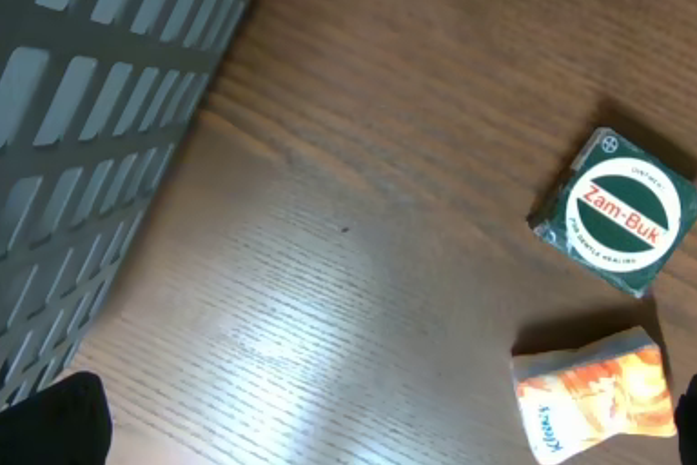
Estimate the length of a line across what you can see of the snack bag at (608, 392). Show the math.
Physical size ~ 7.2 cm
Edge pixels: (522, 414), (665, 378)
Size in the image = sqrt((665 - 522)**2 + (414 - 378)**2) = 147 px
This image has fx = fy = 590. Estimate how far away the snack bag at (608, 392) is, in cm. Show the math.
Depth = focal length * physical size / size in the image = 590 * 7.2 / 147 = 28.9 cm
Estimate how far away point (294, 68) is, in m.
0.316
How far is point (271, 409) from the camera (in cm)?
33.8
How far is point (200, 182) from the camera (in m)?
0.326
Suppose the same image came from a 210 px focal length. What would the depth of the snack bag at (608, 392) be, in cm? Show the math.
Depth = focal length * physical size / size in the image = 210 * 7.2 / 147 = 10.3 cm
